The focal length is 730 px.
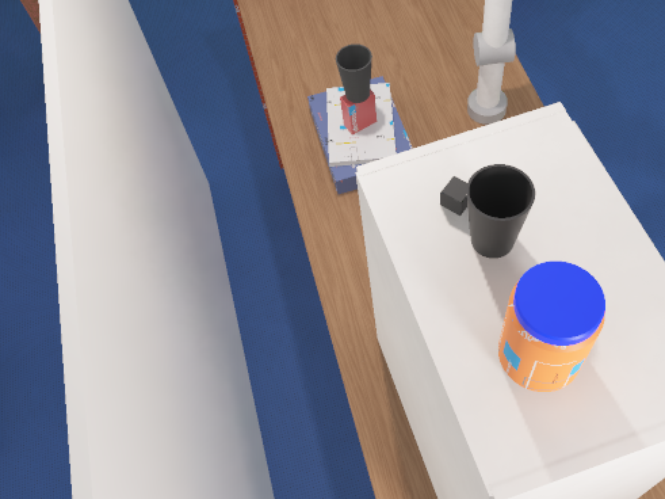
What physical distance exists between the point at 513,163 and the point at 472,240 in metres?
0.13

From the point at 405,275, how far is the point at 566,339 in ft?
0.75

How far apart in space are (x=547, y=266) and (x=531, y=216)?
18.9 cm

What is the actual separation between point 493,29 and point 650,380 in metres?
0.81

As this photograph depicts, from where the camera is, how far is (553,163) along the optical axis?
85.3 cm

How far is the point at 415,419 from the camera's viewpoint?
44.40 inches

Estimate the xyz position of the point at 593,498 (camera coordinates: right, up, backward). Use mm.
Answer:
(322, -306, -893)

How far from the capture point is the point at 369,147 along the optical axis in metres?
1.46

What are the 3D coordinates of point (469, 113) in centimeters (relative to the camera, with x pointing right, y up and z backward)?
(29.2, 29.1, -154.2)

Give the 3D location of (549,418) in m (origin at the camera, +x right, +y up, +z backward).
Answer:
(0.211, -0.165, -0.707)

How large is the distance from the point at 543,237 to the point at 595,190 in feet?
0.29

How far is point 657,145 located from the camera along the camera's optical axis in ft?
8.17

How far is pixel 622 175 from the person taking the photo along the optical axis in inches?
96.28

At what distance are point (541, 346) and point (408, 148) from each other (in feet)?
2.92

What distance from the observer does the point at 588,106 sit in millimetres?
2604

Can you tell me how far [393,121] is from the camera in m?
1.50

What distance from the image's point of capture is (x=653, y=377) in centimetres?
71.6

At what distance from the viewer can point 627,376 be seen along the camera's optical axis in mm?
719
